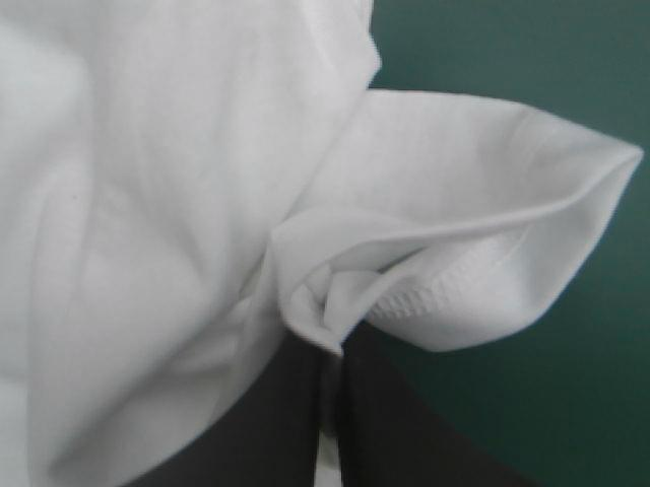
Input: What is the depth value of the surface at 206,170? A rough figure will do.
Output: Around 0.12 m
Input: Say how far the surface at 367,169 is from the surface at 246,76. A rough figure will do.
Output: Around 0.03 m
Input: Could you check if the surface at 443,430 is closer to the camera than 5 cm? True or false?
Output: False
